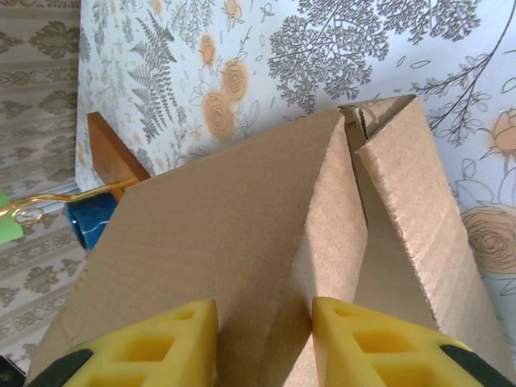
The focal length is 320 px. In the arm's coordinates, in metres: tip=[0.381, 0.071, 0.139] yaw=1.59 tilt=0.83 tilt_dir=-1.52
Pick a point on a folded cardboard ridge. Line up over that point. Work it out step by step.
Folded cardboard ridge: at (322, 243)
Where the gripper would land: (269, 309)
Gap right in the picture ≈ -0.002 m
Gap up in the picture ≈ 0.009 m
Picture right, in the arm's axes = (cos(yaw), sin(yaw)) = (cos(1.59), sin(1.59)) = (-0.019, 1.000)
Picture up, in the arm's axes = (-sin(yaw), cos(yaw)) = (-1.000, -0.019)
Move = gap right × picture right + gap up × picture up = -0.002 × (-0.019, 1.000) + 0.009 × (-1.000, -0.019) = (-0.009, -0.002) m
Target = tip + move = (0.381, 0.071) + (-0.009, -0.002) = (0.372, 0.069) m
Distance to move = √((-0.009)² + (-0.002)²) = 0.009 m
Lined up already (within 0.02 m)? 0.009 < 0.02, so yes
